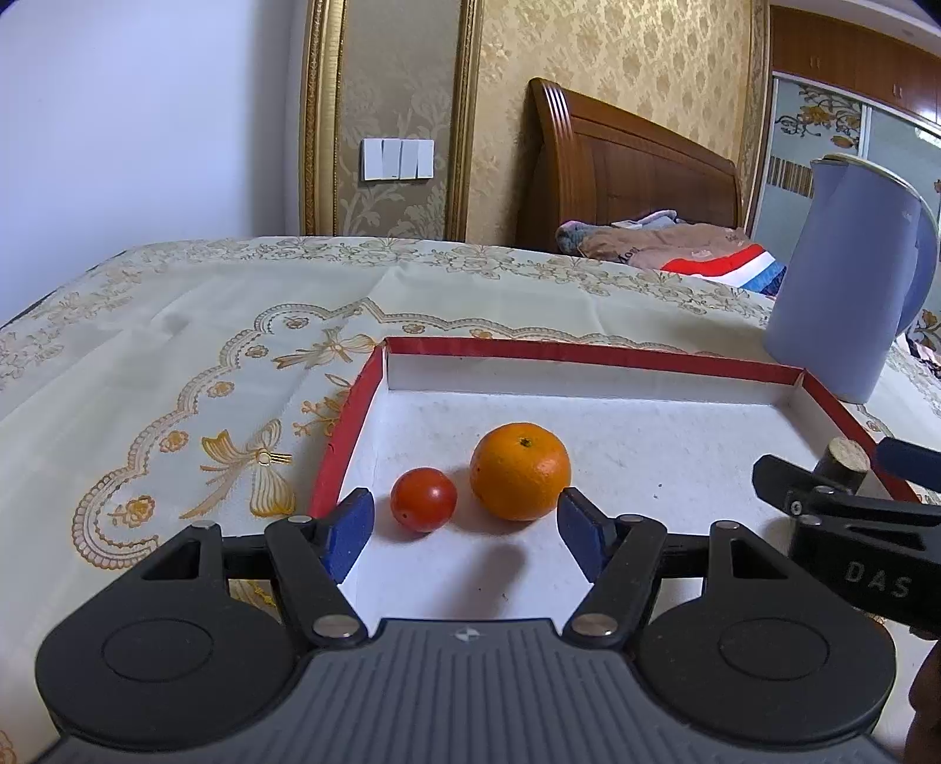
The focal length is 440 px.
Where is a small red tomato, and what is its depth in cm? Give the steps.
Position in the image: (424, 500)
Edges: (389, 501), (456, 501)
Apparent span = 456 − 389 = 67 px
Actual span ≈ 2.7 cm
Depth = focal length × actual span / apparent span = 440 × 2.7 / 67 = 17.7 cm
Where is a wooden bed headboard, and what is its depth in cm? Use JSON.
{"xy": [636, 171], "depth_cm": 129.3}
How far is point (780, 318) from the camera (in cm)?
36.6
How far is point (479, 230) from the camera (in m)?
1.108
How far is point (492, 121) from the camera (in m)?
0.976
